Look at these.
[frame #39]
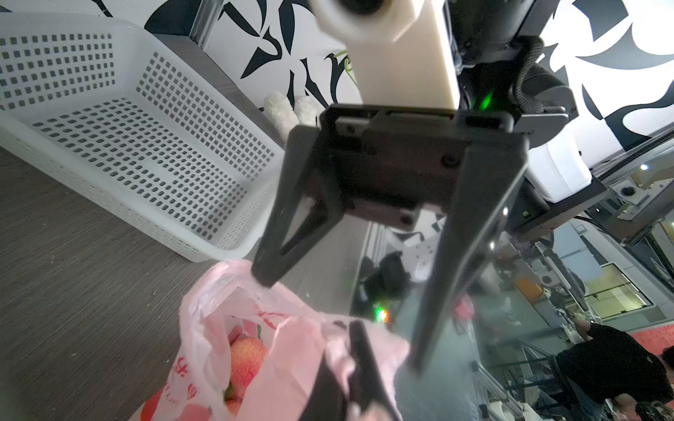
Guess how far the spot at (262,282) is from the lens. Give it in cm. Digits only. 11
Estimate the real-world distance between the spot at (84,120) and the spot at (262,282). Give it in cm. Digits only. 45
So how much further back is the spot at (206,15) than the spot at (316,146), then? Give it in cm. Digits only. 53
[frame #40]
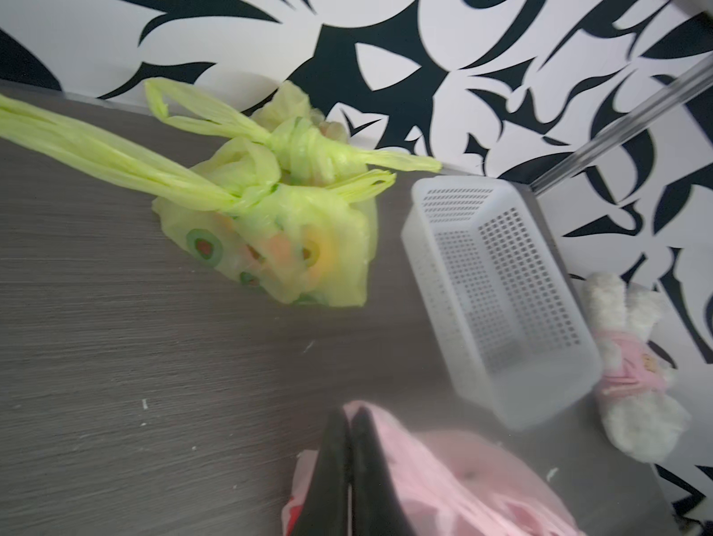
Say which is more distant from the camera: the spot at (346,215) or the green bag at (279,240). spot at (346,215)
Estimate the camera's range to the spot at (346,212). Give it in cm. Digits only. 33
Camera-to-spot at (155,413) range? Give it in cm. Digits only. 31
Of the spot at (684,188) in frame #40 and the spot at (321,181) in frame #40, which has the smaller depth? spot at (321,181) in frame #40
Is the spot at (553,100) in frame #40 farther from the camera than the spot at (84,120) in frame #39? Yes
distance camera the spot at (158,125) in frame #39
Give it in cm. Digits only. 43
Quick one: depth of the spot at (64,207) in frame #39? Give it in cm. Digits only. 29
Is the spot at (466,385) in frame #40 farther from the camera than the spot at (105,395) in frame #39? Yes
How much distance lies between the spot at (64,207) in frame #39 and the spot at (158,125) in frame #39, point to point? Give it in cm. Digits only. 20
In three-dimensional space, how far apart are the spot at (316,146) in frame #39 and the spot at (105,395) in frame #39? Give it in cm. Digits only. 33
